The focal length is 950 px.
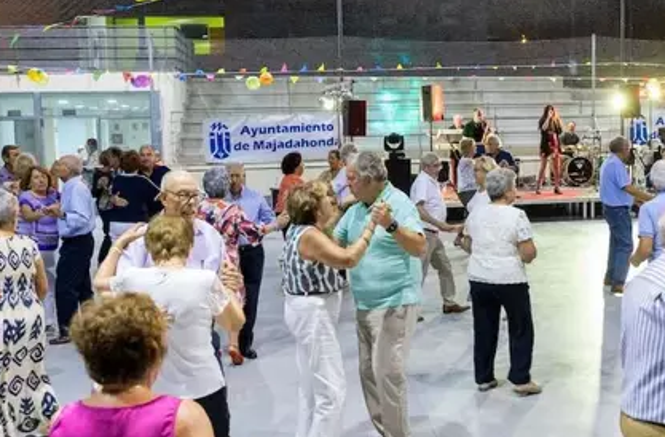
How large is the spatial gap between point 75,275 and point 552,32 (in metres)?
12.1

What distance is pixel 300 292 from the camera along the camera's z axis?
4.04 m

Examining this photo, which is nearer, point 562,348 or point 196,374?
point 196,374

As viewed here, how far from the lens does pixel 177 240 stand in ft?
10.4

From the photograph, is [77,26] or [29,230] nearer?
[29,230]

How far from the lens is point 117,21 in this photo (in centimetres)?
1936

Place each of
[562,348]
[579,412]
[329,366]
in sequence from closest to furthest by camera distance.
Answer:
1. [329,366]
2. [579,412]
3. [562,348]

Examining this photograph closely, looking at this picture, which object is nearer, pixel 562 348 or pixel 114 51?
pixel 562 348

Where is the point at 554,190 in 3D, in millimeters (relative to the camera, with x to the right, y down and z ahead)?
(3357, -425, 14171)

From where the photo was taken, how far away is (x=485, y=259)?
5161mm

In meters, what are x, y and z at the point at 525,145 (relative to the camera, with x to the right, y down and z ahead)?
(3.50, -1.32, 17.04)

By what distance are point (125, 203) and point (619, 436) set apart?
3.81 meters

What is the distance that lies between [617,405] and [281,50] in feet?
41.6

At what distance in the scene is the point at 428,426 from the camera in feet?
15.9

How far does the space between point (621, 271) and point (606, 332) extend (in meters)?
1.53

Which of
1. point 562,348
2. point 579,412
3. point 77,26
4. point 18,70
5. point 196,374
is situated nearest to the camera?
point 196,374

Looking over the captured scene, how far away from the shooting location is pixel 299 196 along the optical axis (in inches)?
154

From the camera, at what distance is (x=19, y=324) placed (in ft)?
14.5

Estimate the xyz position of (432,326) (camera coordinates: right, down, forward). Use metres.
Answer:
(0.77, 0.82, 7.18)

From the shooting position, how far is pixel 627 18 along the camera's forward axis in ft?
52.6

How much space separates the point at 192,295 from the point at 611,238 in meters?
5.91

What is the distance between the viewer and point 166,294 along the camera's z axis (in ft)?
10.1

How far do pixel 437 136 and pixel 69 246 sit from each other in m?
10.1
